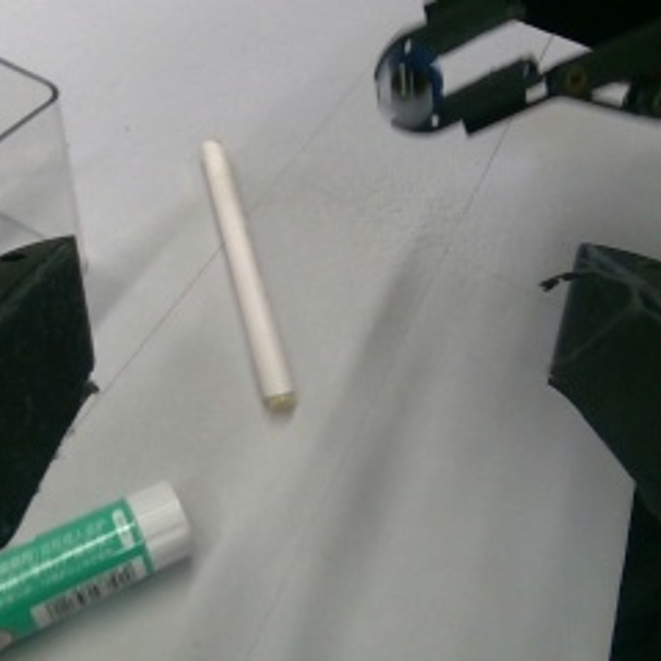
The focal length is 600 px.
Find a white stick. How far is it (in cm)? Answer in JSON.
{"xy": [276, 389], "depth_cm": 22.7}
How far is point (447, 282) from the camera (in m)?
0.284
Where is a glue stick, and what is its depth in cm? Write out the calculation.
Position in the image: (6, 599)
Endpoints: (38, 538), (72, 613)
Size in the image = sqrt((72 - 38)^2 + (613 - 538)^2) = 82 px
Physical size ≈ 2.4 cm
Distance from the camera = focal length * physical size / size in the image = 600 * 2.4 / 82 = 17.6 cm
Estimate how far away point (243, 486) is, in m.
0.215
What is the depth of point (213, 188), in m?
0.282
